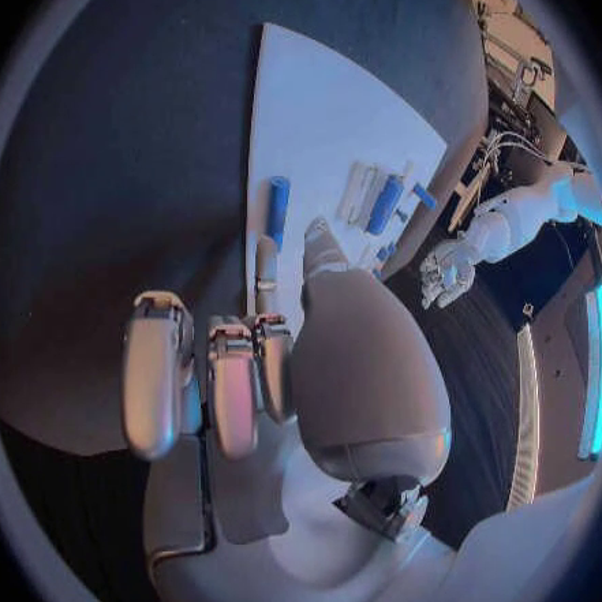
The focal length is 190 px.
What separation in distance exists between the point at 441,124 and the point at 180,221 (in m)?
0.39

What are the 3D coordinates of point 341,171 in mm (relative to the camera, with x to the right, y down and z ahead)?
(38, -97, 154)

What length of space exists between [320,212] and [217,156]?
0.11m

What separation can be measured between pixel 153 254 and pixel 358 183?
7.28 inches

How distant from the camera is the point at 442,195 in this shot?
45.9 centimetres

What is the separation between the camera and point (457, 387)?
2.965 feet

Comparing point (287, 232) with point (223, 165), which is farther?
point (287, 232)

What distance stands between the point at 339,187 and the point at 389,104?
0.09 m

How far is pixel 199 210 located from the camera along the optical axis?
0.340 feet

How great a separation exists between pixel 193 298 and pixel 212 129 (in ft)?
0.35

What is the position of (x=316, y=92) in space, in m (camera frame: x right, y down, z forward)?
(0.010, -0.111, 0.091)

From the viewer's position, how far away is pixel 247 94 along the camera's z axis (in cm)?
7.6

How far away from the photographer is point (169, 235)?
0.324 feet

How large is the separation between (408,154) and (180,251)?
11.25 inches

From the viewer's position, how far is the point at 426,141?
0.20 meters

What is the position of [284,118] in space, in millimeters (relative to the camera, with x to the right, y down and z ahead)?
(-10, -93, 95)

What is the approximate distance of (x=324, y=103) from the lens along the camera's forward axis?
0.10m

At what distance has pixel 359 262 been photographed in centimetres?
32.8

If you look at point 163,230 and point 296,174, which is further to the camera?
point 296,174

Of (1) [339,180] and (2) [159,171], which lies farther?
(1) [339,180]

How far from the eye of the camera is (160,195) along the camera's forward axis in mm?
81
